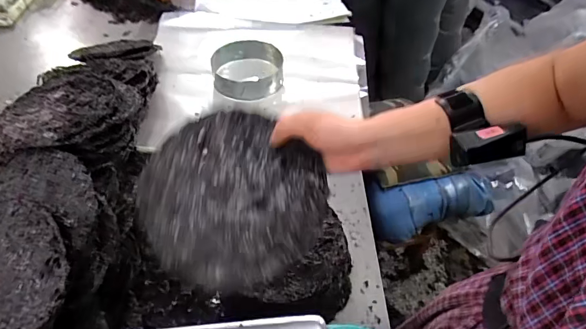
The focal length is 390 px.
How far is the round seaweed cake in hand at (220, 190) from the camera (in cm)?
42.4
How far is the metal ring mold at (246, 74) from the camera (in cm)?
98.4
